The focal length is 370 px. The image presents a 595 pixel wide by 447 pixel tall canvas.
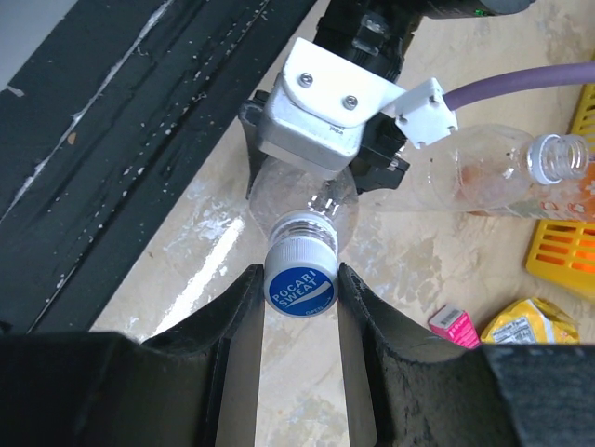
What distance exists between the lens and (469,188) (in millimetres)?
260

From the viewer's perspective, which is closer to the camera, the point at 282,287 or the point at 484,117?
the point at 282,287

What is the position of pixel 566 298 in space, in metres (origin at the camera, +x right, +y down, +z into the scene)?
(0.399, 0.105, 0.551)

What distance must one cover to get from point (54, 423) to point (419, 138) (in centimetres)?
14.3

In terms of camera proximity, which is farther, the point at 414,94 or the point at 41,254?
the point at 41,254

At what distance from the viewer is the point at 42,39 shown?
277 mm

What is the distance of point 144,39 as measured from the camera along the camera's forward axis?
305mm

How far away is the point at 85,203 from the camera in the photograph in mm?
301

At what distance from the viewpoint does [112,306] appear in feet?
1.05

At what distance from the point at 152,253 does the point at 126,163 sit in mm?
82

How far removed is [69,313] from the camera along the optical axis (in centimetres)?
30.7

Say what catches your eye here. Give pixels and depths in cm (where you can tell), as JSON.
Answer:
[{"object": "clear bottle", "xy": [279, 197]}, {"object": "blue-topped bottle cap", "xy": [300, 284], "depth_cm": 13.6}]

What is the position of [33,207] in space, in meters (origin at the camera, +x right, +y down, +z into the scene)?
(-0.215, -0.017, 0.286)

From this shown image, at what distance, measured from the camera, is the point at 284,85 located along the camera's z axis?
0.14 metres

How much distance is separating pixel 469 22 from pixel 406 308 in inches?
13.91

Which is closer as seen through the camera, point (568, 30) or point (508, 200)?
point (508, 200)

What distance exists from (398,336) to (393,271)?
0.36 meters

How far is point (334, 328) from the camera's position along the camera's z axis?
0.277 ft
